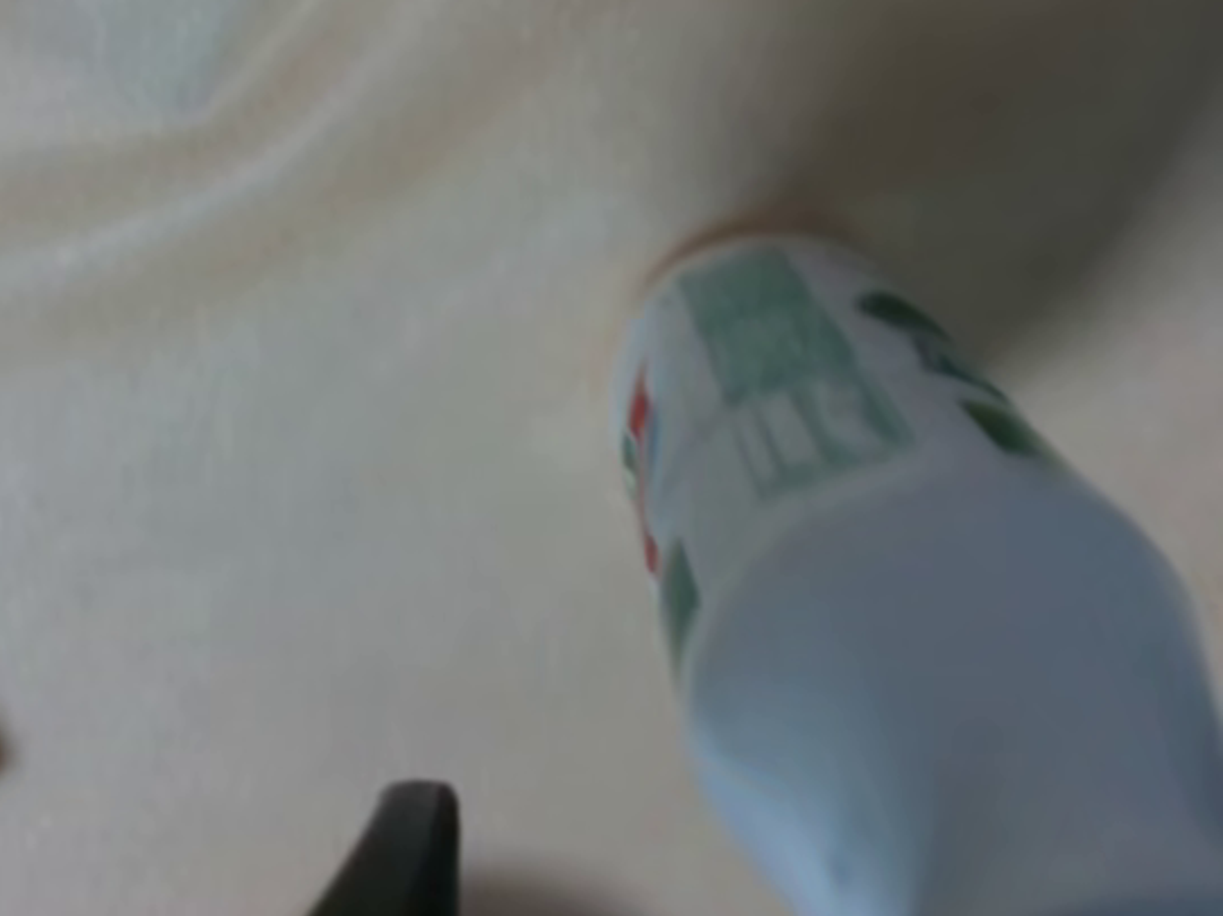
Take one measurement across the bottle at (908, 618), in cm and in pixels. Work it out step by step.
Real size ≈ 4.7 cm
Edge pixels: (675, 675), (1161, 557)
Size in the image = √((1161 - 675)² + (675 - 557)²) = 500 px
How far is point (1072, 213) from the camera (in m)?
0.207
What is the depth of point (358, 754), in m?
0.242
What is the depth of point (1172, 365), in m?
0.216
